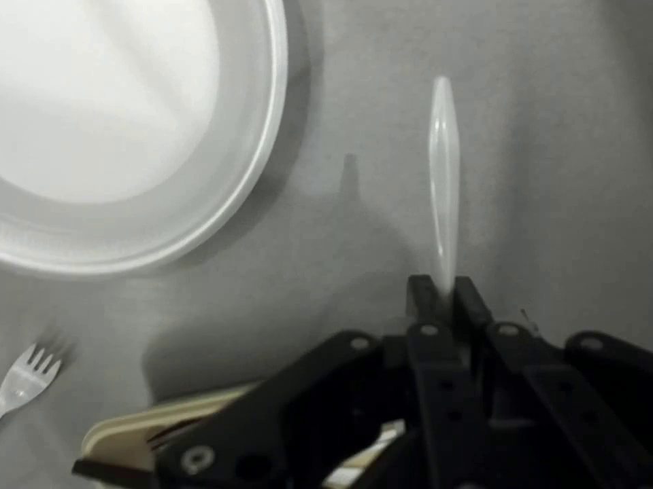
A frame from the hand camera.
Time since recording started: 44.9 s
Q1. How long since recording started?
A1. 44.9 seconds

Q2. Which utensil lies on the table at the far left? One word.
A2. Fork

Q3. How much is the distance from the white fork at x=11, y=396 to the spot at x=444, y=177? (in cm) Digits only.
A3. 29.8

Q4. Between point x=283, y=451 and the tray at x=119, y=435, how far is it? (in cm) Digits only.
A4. 21.2

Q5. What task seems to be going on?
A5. The gripper seems to be setting or clearing plastic tableware.

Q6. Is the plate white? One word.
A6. Yes

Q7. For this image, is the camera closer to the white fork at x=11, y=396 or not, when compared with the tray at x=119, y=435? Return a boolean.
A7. false

